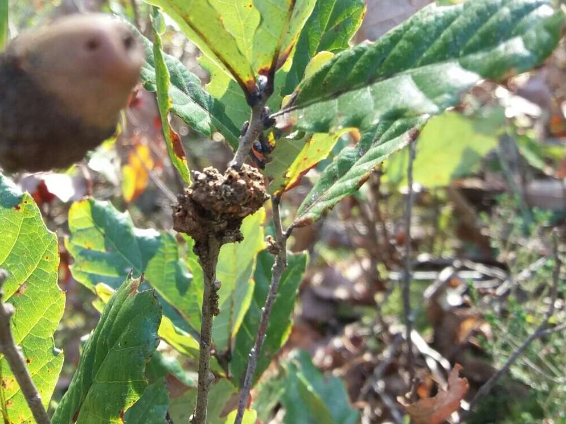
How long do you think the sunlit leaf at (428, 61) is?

Probably 4.4 centimeters.

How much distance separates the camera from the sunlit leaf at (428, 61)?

About 12.5 centimeters from the camera.

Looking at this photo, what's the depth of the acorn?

It's about 9.4 centimeters away.

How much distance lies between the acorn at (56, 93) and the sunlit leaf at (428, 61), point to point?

Approximately 5.8 centimeters.

